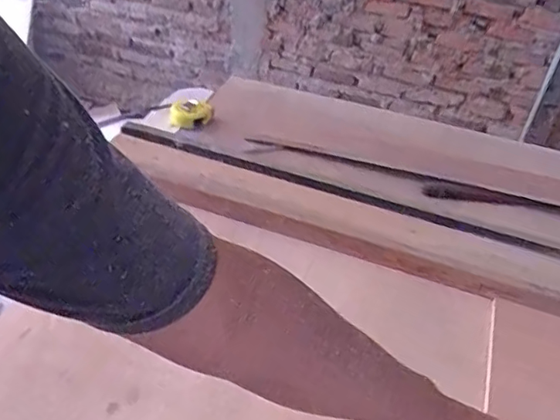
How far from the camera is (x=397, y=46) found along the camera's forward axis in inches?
61.63

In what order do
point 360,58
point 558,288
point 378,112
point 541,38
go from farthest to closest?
point 360,58
point 541,38
point 378,112
point 558,288

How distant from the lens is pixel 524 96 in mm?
1553

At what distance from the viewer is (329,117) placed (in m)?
0.989

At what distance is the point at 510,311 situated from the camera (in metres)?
0.693

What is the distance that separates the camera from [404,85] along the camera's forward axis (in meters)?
1.636

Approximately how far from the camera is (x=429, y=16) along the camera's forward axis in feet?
4.899

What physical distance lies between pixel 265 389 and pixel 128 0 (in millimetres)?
1630

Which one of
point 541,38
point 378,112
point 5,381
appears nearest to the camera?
point 5,381

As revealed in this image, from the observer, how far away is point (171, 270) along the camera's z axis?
12.42 inches

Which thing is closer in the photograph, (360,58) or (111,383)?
(111,383)

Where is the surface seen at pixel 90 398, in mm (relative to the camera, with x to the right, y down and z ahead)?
(-196, 196, 578)

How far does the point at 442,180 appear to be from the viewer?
34.06 inches

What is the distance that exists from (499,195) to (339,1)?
878 mm

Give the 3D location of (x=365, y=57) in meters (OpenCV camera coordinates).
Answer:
(0.249, -0.443, 1.617)

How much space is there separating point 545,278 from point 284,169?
15.49 inches

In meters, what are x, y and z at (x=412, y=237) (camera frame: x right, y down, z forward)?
(0.179, 0.037, 0.753)

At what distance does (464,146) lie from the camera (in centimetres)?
97.6

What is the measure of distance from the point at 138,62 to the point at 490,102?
1.113 meters

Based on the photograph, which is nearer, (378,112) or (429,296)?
(429,296)

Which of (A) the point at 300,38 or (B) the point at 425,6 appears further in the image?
(A) the point at 300,38

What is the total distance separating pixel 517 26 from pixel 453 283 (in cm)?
85.9

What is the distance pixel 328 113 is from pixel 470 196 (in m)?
0.298
